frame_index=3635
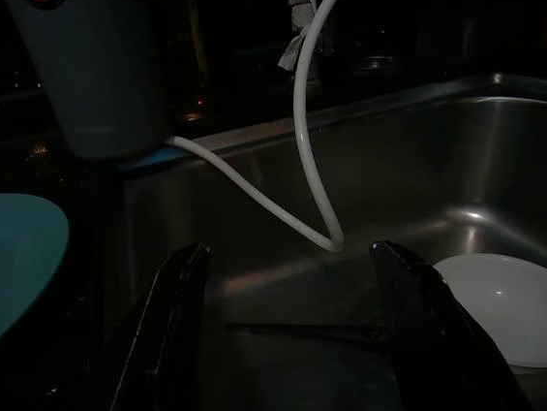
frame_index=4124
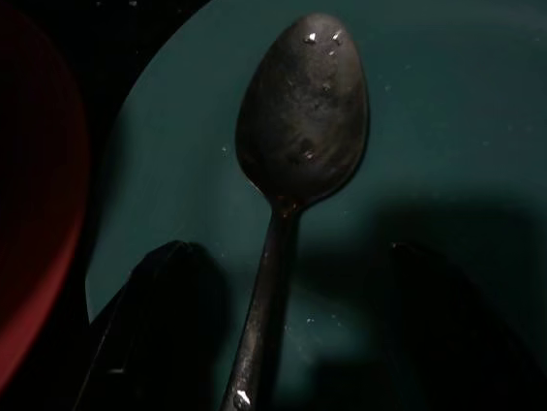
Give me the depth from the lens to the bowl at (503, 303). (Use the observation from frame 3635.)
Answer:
45 centimetres
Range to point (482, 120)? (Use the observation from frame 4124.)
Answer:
12 centimetres
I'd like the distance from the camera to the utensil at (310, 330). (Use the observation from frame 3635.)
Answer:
46 centimetres
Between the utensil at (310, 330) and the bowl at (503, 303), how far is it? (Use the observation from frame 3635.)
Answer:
22 centimetres
